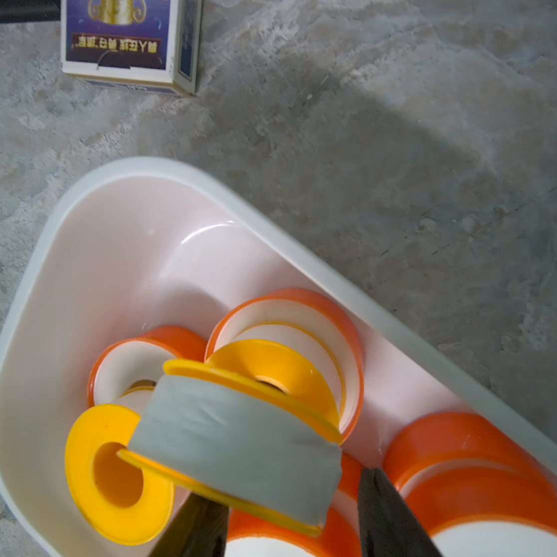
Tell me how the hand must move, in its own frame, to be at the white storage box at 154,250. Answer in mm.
Left: 67 mm; up: 32 mm; forward: 97 mm
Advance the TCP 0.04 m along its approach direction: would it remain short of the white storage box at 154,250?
Yep
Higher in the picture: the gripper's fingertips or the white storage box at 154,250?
The white storage box at 154,250
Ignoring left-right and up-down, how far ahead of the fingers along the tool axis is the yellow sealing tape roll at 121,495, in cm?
3.3 cm
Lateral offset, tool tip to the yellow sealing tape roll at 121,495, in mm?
Left: 74 mm
